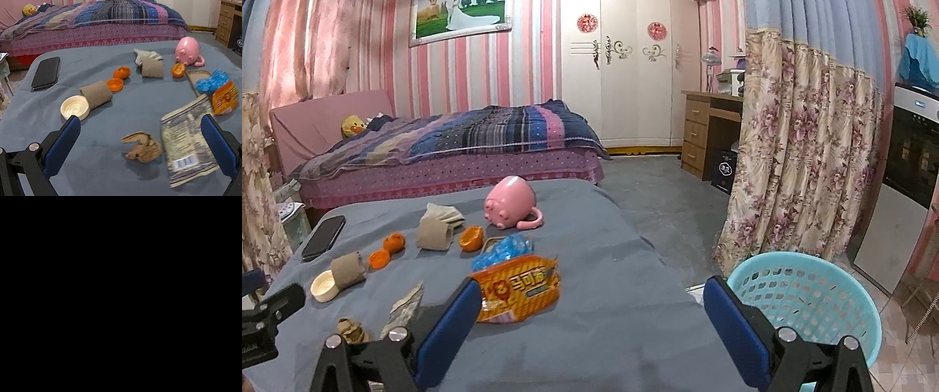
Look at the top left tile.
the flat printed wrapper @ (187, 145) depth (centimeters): 19.4
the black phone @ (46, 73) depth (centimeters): 39.9
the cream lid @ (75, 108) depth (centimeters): 30.0
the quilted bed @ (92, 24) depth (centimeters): 113.7
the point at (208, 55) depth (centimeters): 44.6
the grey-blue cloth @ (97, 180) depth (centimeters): 19.1
